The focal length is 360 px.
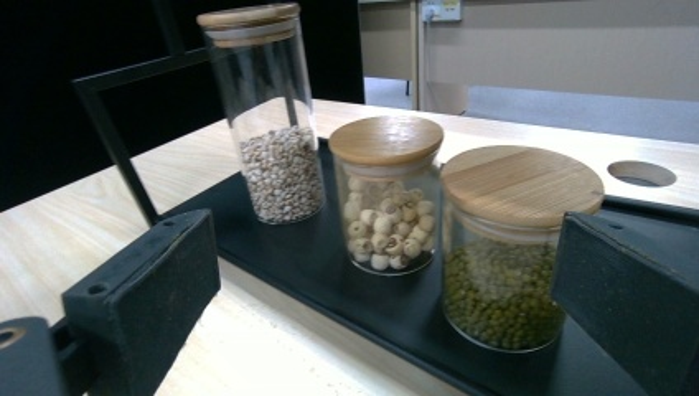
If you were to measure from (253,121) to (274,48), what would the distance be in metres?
0.058

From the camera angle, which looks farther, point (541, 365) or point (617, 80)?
point (617, 80)

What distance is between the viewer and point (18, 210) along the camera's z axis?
0.429m

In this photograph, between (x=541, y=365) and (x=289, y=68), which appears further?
(x=289, y=68)

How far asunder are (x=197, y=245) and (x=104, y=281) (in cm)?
2.3

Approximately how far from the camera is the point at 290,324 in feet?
0.785

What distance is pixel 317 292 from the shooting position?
0.842ft

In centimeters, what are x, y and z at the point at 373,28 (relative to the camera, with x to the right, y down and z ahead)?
(13.3, -91.8, 193.6)

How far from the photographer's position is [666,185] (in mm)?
337

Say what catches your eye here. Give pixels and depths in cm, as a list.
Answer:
- tall jar (272, 116): 28.9 cm

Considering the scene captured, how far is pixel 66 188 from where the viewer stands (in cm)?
46.8

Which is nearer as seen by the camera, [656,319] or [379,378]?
[656,319]

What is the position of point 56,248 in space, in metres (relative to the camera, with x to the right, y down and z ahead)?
(-0.289, 0.049, 0.352)

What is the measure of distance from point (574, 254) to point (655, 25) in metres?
1.665

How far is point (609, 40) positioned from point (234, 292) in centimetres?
165.7

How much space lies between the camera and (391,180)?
0.742 ft

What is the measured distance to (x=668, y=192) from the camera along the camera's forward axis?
1.028 feet

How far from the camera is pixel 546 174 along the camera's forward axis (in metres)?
0.176
